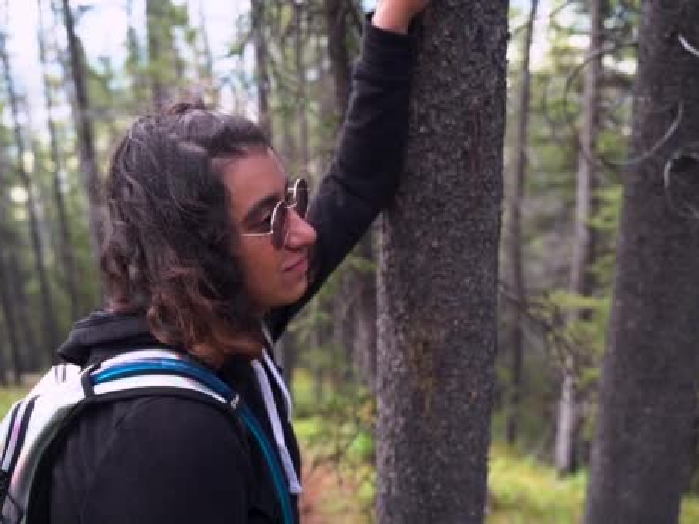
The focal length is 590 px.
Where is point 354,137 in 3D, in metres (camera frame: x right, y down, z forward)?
(0.02, -0.43, 2.03)

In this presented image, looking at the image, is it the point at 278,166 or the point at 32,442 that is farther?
the point at 278,166

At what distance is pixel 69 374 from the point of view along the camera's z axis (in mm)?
1505

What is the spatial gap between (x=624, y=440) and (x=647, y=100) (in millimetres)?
1873

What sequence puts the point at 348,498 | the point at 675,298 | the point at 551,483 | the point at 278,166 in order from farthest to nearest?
the point at 551,483, the point at 348,498, the point at 675,298, the point at 278,166

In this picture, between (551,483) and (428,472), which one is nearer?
(428,472)

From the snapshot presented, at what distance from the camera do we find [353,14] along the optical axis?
3037 mm

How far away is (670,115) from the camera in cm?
308

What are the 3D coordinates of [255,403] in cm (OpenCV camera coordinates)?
(-26, 39, 162)

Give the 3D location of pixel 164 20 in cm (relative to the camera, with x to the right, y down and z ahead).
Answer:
(-325, -424, 1037)

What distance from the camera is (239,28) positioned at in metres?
4.02

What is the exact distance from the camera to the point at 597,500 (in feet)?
11.6

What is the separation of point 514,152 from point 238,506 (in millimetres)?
12048

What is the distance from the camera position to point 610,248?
37.6 ft

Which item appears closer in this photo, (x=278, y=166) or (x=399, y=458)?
(x=278, y=166)

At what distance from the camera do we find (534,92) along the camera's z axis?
13.4 metres

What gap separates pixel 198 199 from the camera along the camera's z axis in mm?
1433

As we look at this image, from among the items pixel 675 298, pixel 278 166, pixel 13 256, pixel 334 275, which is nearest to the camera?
pixel 278 166

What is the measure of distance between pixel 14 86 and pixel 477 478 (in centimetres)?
1845

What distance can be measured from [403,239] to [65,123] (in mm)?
22626

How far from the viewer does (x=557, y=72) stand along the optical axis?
11694 mm

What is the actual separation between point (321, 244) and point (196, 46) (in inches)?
515

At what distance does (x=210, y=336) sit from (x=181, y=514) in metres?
0.41
